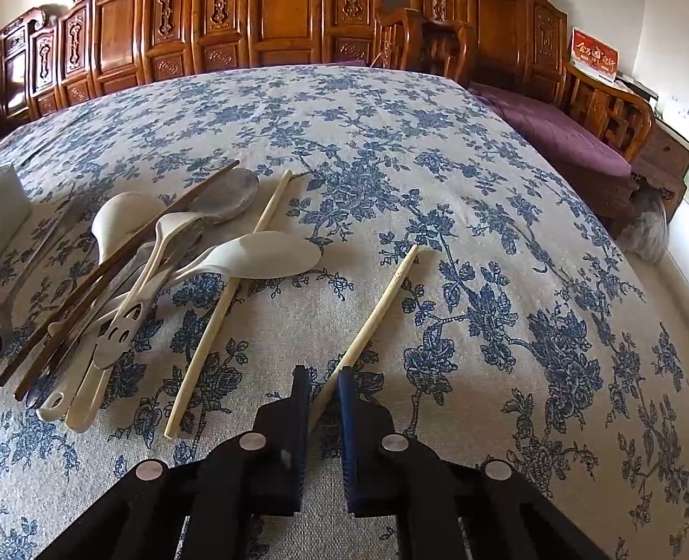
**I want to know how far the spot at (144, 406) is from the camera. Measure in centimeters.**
11.5cm

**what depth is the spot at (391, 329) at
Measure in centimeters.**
15.1cm

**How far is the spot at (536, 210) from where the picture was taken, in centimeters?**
23.6cm

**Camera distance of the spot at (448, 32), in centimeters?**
62.2cm

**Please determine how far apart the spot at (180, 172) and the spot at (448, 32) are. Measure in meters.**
0.756m

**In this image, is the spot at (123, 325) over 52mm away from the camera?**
Yes

